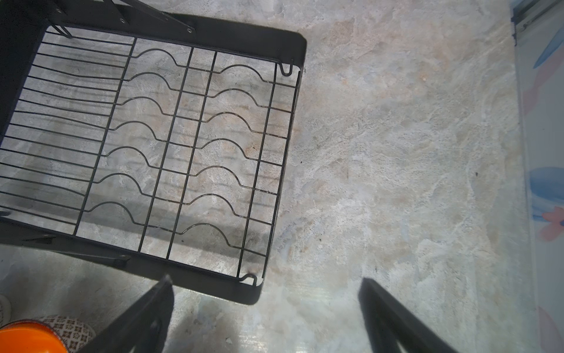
- Give the along-axis distance from the fingertip plane to the rack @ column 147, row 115. (Unit: cm) No need to be exact. Spell it out.
- Twenty-four centimetres.
- left/right + up/down from the gripper axis to the rack
(Unit: cm) No need to be exact. Spell it out.
- Seventeen centimetres left and three centimetres up.
